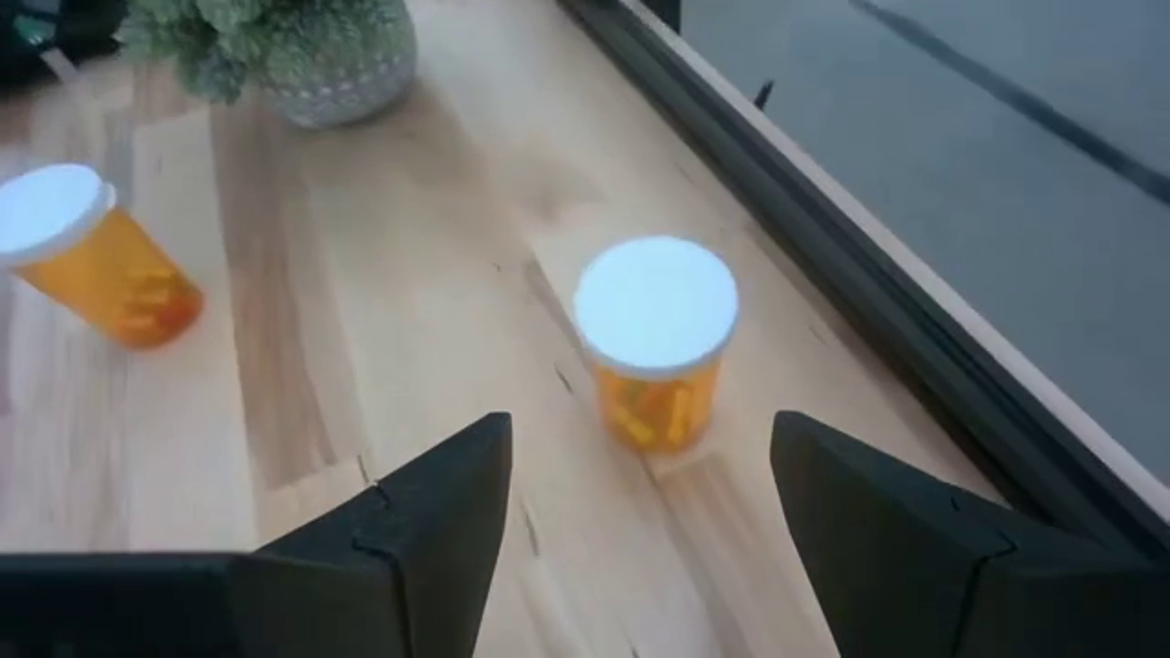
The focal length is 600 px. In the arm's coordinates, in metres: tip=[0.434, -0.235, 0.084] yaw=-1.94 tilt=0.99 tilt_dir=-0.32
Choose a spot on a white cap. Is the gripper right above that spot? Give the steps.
White cap: at (655, 300)
Where the gripper would land: (641, 569)
Offset right in the image ≈ 0.006 m
Offset up in the image ≈ 0.053 m
Image right, in the arm's axes = (cos(yaw), sin(yaw)) = (cos(-1.94), sin(-1.94)) = (-0.361, -0.933)
Image up, in the arm's axes = (-sin(yaw), cos(yaw)) = (0.933, -0.361)
Move = offset right · image right + offset up · image up = 0.006 · (-0.361, -0.933) + 0.053 · (0.933, -0.361) = (0.047, -0.025) m
Target = tip + move = (0.434, -0.235) + (0.047, -0.025) = (0.481, -0.260) m
Length of the move = √(0.047² + (-0.025)²) = 0.053 m
Lined up (within 0.02 m)? 0.053 ≥ 0.02, so no
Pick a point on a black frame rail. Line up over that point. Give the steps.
Black frame rail: at (1033, 457)
Where the gripper would land: (641, 569)
Offset right in the image ≈ 0.122 m
Offset up in the image ≈ 0.027 m
Image right, in the arm's axes = (cos(yaw), sin(yaw)) = (cos(-1.94), sin(-1.94)) = (-0.361, -0.933)
Image up, in the arm's axes = (-sin(yaw), cos(yaw)) = (0.933, -0.361)
Move = offset right · image right + offset up · image up = 0.122 · (-0.361, -0.933) + 0.027 · (0.933, -0.361) = (-0.019, -0.124) m
Target = tip + move = (0.434, -0.235) + (-0.019, -0.124) = (0.415, -0.359) m
Length of the move = √((-0.019)² + (-0.124)²) = 0.125 m
Lined up before the move (within 0.02 m)? 0.125 ≥ 0.02, so no
